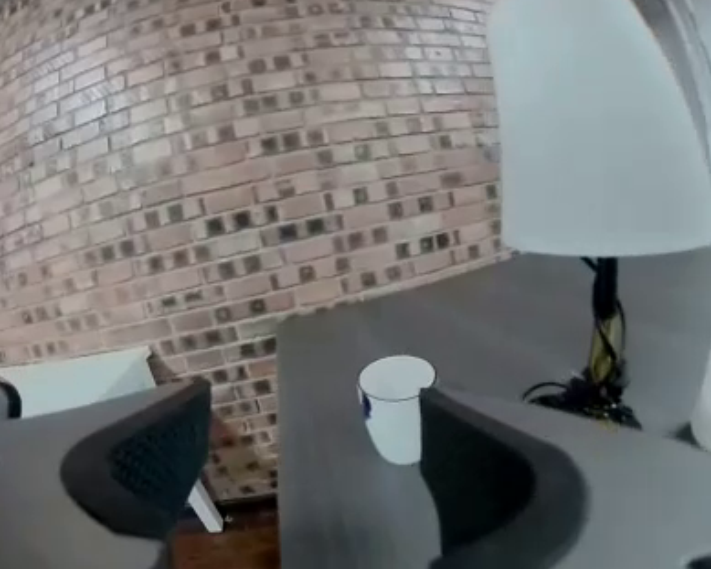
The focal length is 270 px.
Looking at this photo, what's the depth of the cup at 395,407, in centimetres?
From the viewpoint of this photo, the cup at 395,407 is 23.5 cm away.
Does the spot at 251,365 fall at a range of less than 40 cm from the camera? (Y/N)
N.
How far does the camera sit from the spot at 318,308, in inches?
The range from the camera to the spot at 318,308 is 30.2 in.
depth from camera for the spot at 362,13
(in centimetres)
Relative to the camera, the spot at 362,13 sits at a depth of 62.8 cm.
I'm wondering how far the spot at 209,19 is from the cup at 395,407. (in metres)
The straight-line distance between the cup at 395,407 and the spot at 209,19 is 1.012 m.
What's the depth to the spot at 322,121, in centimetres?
The spot at 322,121 has a depth from the camera of 66.8 cm.
